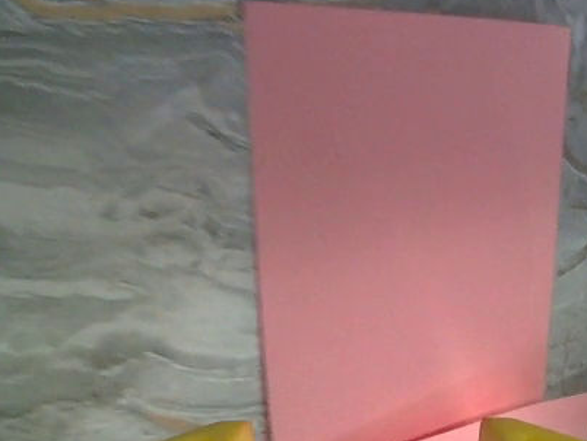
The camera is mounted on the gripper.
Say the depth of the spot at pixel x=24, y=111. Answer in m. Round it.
About 0.09m
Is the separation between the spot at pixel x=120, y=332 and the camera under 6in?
Yes
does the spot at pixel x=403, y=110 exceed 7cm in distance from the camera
Yes
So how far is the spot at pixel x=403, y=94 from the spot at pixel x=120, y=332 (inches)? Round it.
About 3in
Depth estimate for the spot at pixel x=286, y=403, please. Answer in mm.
About 128mm
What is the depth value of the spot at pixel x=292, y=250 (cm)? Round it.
About 12cm
